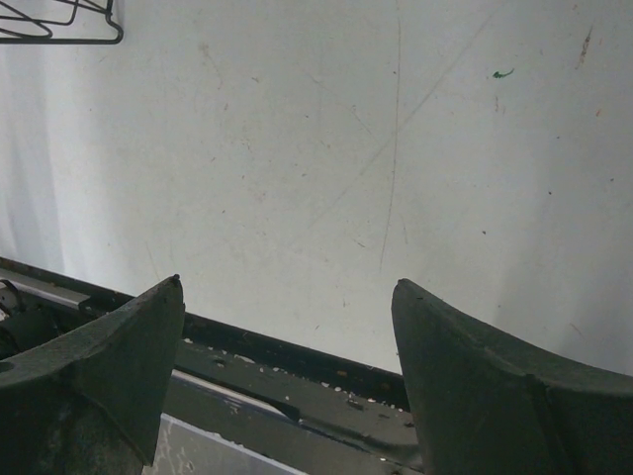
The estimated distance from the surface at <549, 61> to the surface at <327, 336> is 276 mm.
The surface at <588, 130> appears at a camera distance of 280 mm.
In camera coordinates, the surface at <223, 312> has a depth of 443 mm.
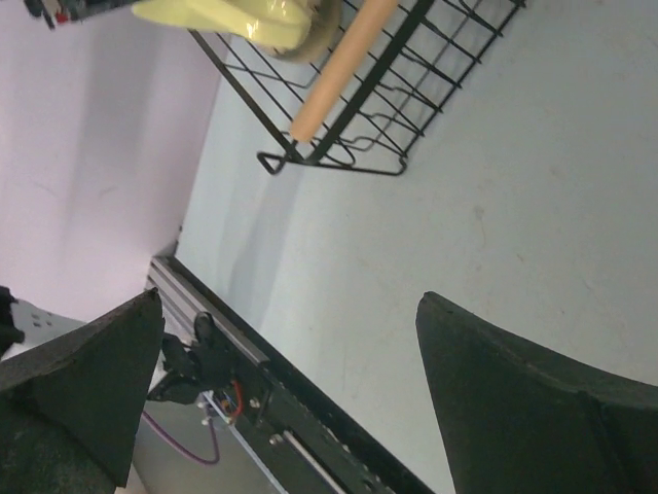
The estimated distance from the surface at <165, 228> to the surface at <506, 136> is 656 mm.
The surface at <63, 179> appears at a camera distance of 679 mm.
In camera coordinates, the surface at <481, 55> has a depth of 425 mm.
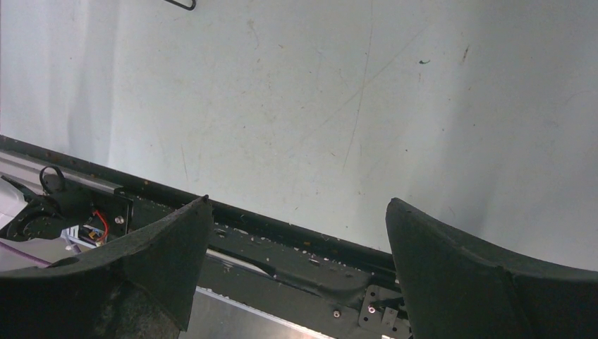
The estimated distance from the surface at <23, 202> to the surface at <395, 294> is 525 mm.
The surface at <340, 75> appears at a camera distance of 400 mm.
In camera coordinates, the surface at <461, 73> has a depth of 361 mm.
